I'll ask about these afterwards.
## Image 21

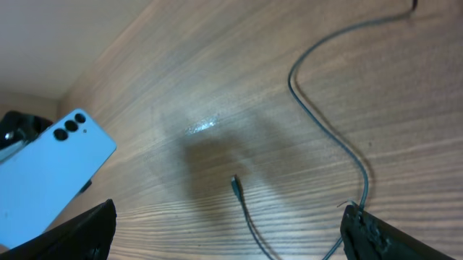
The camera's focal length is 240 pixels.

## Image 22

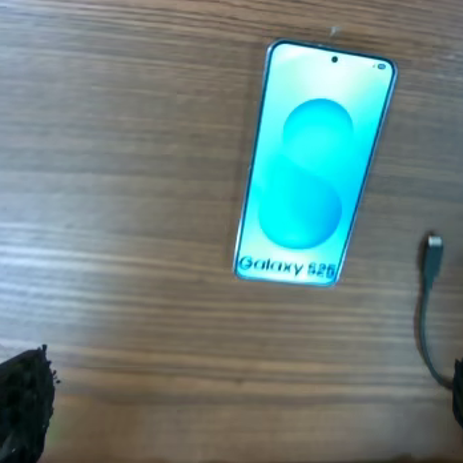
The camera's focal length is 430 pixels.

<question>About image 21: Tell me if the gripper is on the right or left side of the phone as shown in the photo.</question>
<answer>Right</answer>
